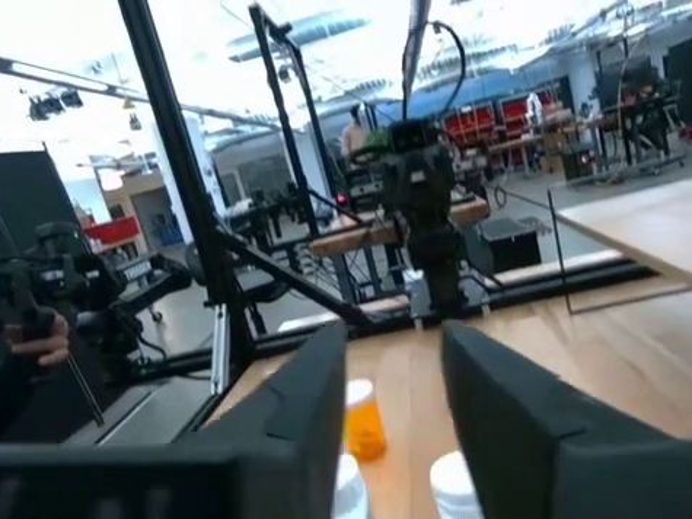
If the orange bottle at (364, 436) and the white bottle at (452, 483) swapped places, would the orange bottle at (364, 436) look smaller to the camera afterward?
No
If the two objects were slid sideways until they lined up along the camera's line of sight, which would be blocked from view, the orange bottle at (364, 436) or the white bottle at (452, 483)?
The orange bottle
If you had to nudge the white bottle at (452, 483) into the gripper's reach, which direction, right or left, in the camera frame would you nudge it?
Left
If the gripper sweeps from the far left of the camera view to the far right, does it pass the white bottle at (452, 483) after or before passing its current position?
After
